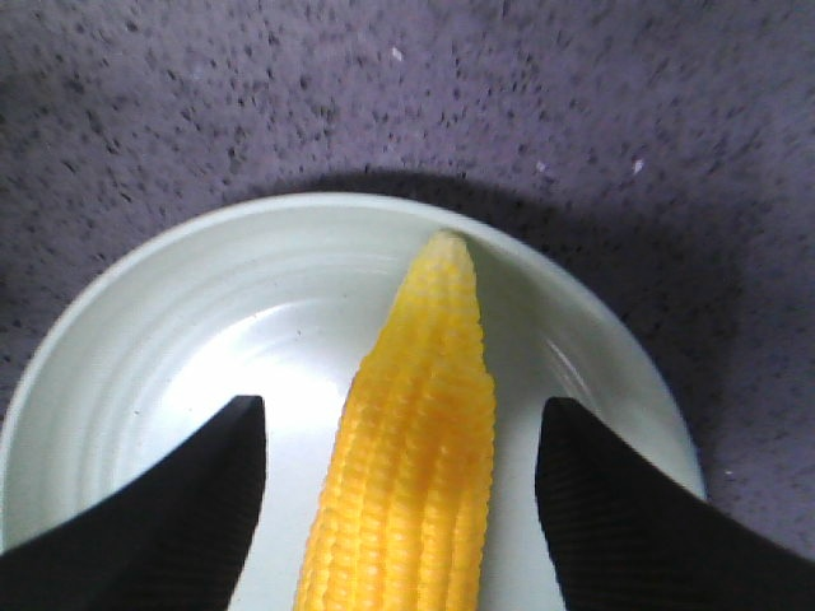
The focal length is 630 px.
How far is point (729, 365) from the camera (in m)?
0.185
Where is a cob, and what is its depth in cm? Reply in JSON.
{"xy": [400, 522], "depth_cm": 14.1}
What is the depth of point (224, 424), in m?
0.101
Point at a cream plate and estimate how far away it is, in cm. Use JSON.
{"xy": [261, 298], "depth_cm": 18.1}
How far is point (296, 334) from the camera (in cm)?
18.4
